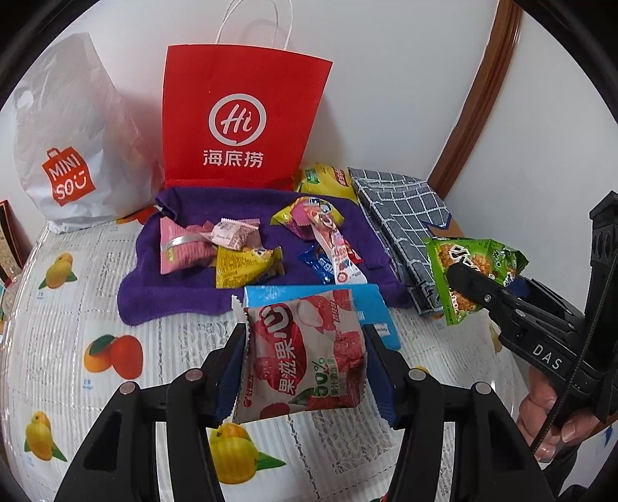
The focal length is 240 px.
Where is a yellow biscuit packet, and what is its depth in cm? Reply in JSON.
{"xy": [239, 269], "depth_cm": 26.2}
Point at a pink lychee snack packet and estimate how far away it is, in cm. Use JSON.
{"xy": [305, 358], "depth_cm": 10.2}
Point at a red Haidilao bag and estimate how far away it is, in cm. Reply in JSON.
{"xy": [241, 107], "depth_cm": 27.0}
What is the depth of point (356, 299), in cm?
24.9
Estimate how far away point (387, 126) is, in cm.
47.2
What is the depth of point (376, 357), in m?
0.091
